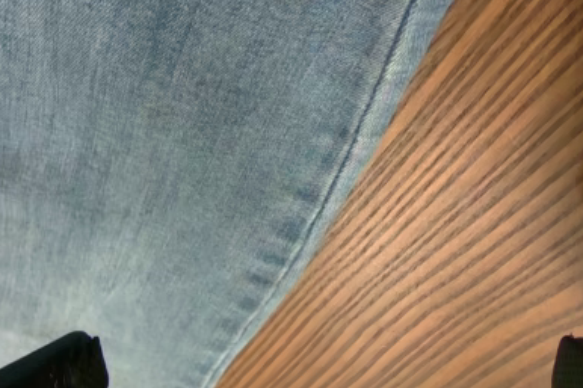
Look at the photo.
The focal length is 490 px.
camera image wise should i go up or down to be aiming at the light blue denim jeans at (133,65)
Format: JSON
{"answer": "up"}
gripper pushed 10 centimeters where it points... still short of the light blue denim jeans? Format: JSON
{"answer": false}
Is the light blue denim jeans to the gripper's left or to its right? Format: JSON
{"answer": "left"}
